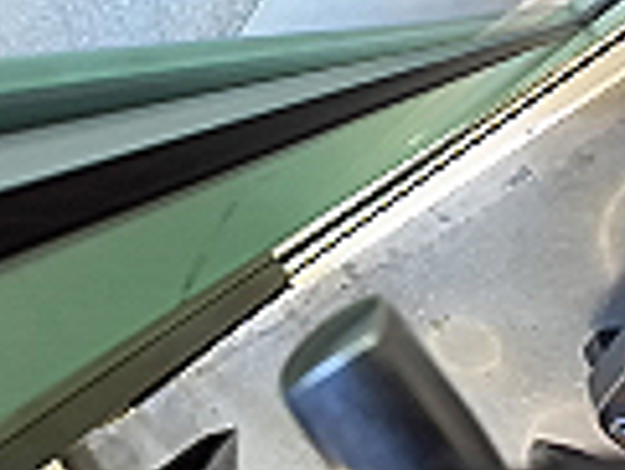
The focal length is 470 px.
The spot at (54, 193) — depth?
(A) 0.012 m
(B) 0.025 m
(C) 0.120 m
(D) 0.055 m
C
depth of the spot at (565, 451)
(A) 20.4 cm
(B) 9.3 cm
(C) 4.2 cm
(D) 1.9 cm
B
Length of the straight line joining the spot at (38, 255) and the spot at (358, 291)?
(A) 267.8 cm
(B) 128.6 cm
B
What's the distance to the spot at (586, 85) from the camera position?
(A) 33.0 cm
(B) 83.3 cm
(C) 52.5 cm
B
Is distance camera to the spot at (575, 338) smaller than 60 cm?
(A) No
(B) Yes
A
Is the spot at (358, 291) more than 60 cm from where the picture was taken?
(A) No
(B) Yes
B
